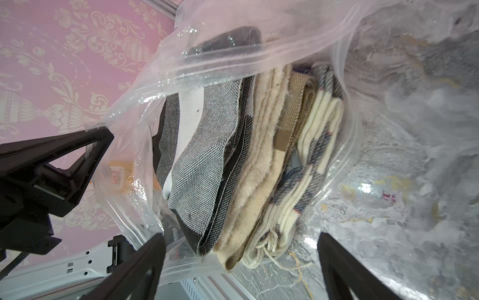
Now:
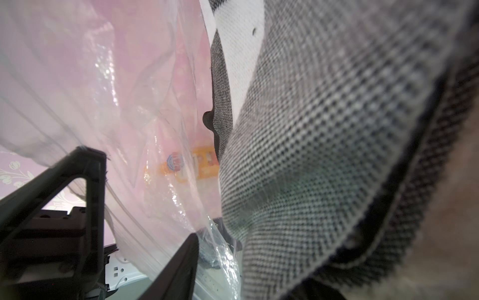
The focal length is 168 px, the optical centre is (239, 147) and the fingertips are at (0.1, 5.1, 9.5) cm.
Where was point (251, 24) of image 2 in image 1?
[197, 107]
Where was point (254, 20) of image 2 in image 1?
[198, 107]
